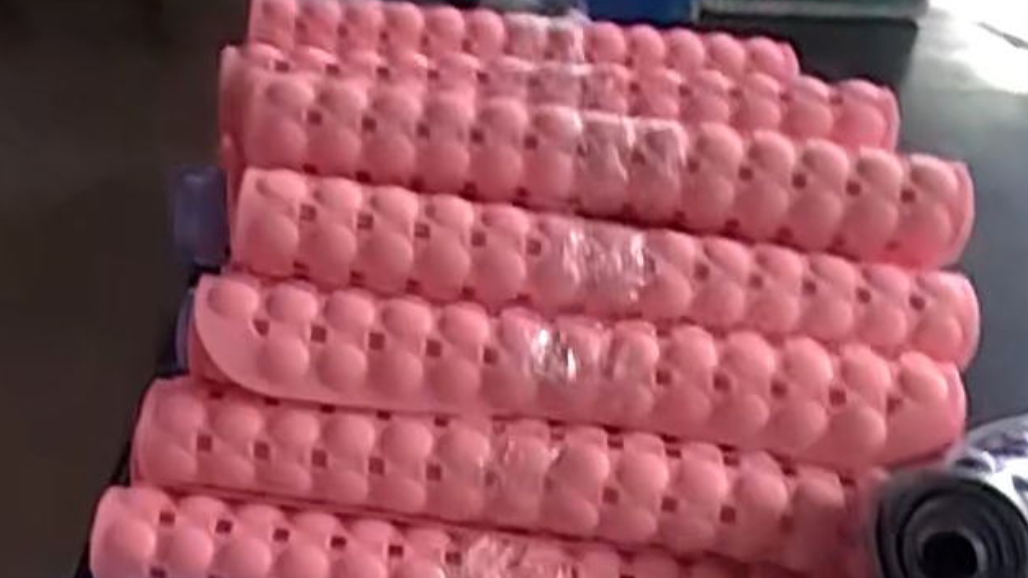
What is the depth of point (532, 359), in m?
0.583
